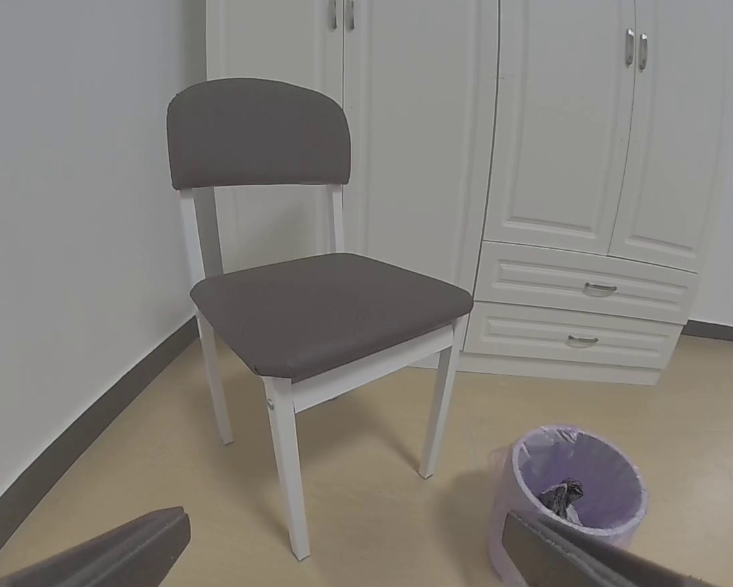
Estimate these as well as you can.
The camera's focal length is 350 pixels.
(1) Who's closer to the camera, the surface at (54, 341) or the surface at (234, 70)?
Solution: The surface at (54, 341) is in front.
(2) Say how much deeper the surface at (228, 357) sits than the surface at (265, 46). I need it in inches.
Solution: That's about 12.9 inches.
(3) Depth estimate for the surface at (378, 71), please. I need it in inches.
Solution: Roughly 33.6 inches from the viewpoint.
(4) What's the length of the vector from the surface at (378, 71) to the surface at (265, 46), in inches?
Solution: That's roughly 12.5 inches.
(5) Work out how far the surface at (555, 463) is from the camera's viewpoint. I need it in inches.
Solution: That's 20.8 inches.
(6) Give the depth of the surface at (464, 474) relative to the camera. I need it in inches.
Solution: The depth is 28.6 inches.
(7) Give me the direct distance from the surface at (54, 341) to the surface at (464, 474). I need it in inches.
Solution: Around 40.6 inches, point to point.
